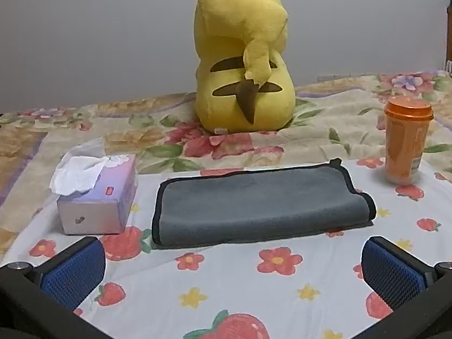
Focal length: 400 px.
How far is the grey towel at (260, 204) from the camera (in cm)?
56.6
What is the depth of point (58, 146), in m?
0.868
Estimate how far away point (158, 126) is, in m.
1.003
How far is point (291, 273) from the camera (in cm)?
44.7
